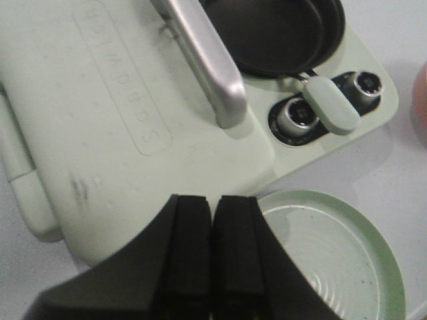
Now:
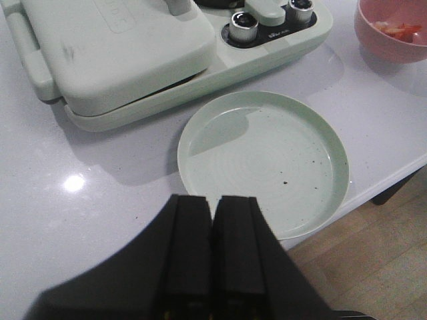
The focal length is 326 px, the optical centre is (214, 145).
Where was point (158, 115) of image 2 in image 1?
hidden
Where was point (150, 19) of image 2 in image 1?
[191, 133]
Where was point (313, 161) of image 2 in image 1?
[362, 281]
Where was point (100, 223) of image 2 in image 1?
out of view
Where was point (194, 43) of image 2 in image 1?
[249, 173]
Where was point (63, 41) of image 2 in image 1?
[72, 168]
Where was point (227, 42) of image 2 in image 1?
[276, 135]
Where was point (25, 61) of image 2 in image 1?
[15, 188]
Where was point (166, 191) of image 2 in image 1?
out of view
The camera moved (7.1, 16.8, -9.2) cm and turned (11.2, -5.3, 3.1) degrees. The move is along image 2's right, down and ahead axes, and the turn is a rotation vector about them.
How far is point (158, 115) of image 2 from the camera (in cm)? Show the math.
Same point in image 1: hidden, so can't triangulate
Depth by eye ≈ 39.9 cm
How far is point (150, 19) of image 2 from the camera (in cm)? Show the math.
Same point in image 1: (191, 133)
Lens distortion: small
Without the rotation = (191, 133) rotated by (-11.2, 5.3, -3.1) degrees = (222, 198)
Parallax in y = 198 - 19 = 179 px
Pixels from centre = 198 - 145 = 53 px
Depth = (focal length · move down - pixels from centre · move ahead) / parallax = (326 · 16.8 - 53 · (-9.2)) / 179 = (5476.8 - (-487.6)) / 179 = 5964.4 / 179 = 33.3 cm
